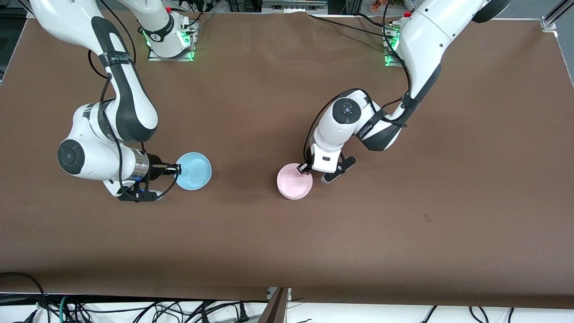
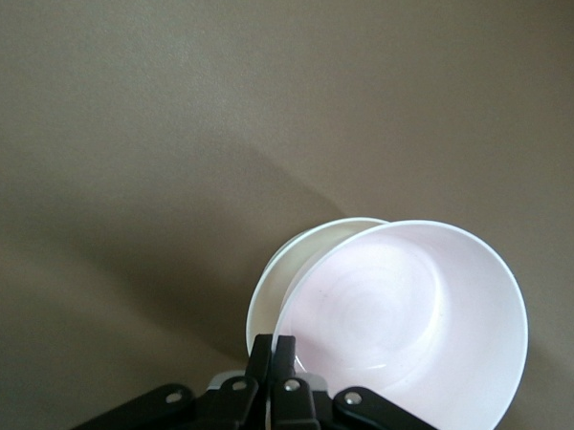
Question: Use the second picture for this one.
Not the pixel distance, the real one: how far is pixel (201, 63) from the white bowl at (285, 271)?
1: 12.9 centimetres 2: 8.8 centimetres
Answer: 1

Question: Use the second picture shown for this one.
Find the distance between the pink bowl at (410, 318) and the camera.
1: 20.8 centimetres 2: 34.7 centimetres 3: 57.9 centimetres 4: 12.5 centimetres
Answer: 1

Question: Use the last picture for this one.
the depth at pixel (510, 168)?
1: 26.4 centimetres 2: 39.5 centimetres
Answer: 1

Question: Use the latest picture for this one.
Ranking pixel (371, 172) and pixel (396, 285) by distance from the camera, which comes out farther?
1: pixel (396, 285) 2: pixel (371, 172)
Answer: 2

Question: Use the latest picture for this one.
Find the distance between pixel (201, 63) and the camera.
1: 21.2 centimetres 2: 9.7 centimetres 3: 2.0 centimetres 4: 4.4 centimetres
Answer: 1

